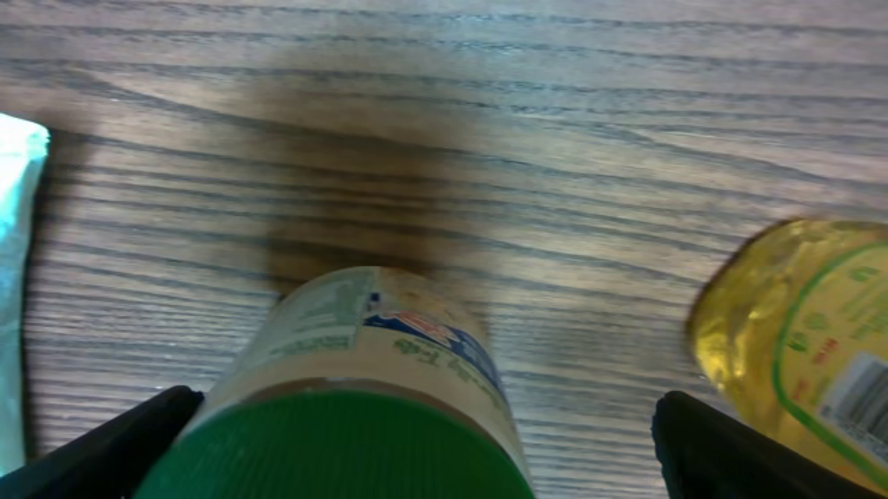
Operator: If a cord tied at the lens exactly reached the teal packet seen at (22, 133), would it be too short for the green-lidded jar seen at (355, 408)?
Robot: No
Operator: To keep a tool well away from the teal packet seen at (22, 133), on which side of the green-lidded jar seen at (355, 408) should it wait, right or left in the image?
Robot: Right
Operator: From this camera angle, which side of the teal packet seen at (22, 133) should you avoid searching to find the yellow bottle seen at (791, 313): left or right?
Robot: Left
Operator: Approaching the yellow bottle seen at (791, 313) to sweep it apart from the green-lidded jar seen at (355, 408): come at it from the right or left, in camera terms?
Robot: Left
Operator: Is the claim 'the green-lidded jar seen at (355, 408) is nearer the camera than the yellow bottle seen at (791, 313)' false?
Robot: No
